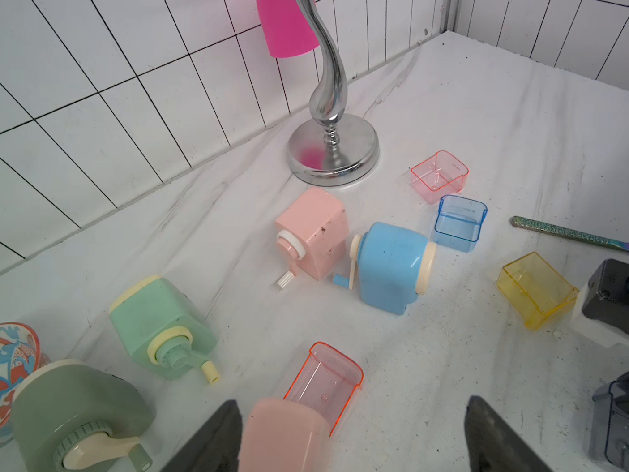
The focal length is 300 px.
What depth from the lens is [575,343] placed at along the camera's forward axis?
0.268 metres

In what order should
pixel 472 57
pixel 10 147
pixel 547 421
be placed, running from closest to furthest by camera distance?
pixel 547 421
pixel 10 147
pixel 472 57

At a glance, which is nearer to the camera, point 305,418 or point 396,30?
point 305,418

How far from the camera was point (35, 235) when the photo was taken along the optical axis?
1.529 feet

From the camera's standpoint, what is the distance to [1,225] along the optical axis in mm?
437

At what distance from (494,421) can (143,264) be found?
1.401ft

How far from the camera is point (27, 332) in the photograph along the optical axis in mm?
318

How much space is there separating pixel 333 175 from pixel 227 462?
37.8 cm

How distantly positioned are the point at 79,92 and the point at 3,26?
0.250ft

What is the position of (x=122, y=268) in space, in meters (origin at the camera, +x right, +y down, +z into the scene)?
(-0.245, 0.039, 0.414)

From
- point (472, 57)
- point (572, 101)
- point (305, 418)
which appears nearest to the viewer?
point (305, 418)

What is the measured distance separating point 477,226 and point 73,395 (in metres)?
0.422

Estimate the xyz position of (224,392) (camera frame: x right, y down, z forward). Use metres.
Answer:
(-0.085, 0.142, 0.299)

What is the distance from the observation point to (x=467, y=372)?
0.890ft

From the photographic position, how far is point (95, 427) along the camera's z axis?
0.781ft

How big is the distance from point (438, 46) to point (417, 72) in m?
0.115

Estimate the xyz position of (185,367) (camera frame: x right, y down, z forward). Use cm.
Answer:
(-12.4, 12.1, 30.7)

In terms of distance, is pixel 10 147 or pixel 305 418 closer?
pixel 305 418

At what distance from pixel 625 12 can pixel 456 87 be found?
27.9 centimetres

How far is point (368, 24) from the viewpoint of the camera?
594 mm

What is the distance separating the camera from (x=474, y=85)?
1.772 ft

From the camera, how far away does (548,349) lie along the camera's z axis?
0.884 ft

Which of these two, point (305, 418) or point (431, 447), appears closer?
point (305, 418)
